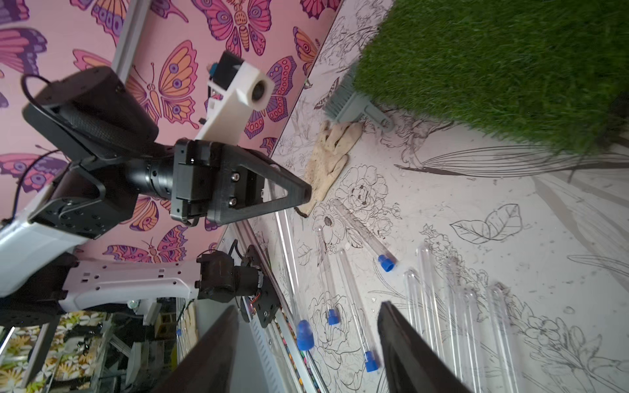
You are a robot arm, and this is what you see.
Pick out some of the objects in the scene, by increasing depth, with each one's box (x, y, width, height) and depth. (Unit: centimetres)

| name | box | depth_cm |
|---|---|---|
| green artificial grass mat | [354, 0, 275, 153] | 21.2 |
| clear plastic test tube | [487, 284, 35, 109] | 21.5 |
| clear plastic test tube | [463, 288, 22, 105] | 22.2 |
| clear plastic test tube | [444, 258, 25, 124] | 25.2 |
| clear plastic test tube | [416, 243, 28, 117] | 25.7 |
| clear plastic test tube | [404, 269, 20, 67] | 28.4 |
| clear plastic test tube | [333, 199, 63, 73] | 31.6 |
| clear plastic test tube | [338, 250, 40, 122] | 32.2 |
| clear plastic test tube | [314, 226, 26, 100] | 40.8 |
| beige work glove | [297, 121, 66, 95] | 46.0 |
| gray brush | [324, 62, 70, 70] | 46.7 |

